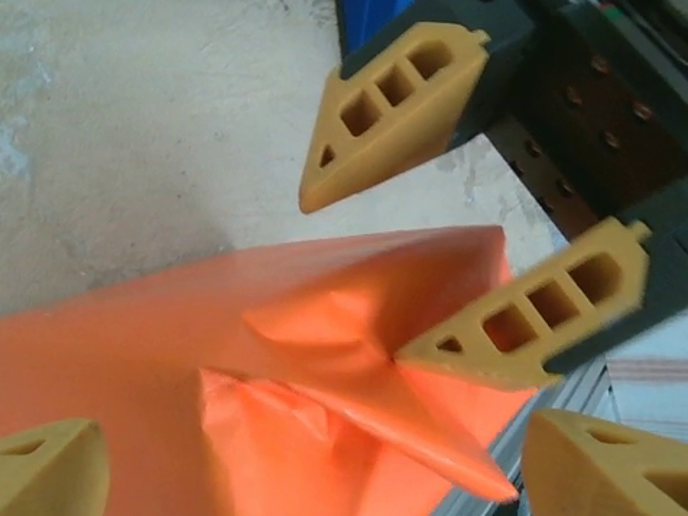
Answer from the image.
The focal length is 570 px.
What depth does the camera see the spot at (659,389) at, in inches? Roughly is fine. Roughly 29 in.
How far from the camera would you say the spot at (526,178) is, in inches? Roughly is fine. Roughly 8 in.
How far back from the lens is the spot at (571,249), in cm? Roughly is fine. Roughly 14 cm.
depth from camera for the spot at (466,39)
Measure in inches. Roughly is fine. Roughly 6 in.
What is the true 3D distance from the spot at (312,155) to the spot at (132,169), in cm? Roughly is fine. Roughly 15 cm.
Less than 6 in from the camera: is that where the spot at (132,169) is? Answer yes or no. No.
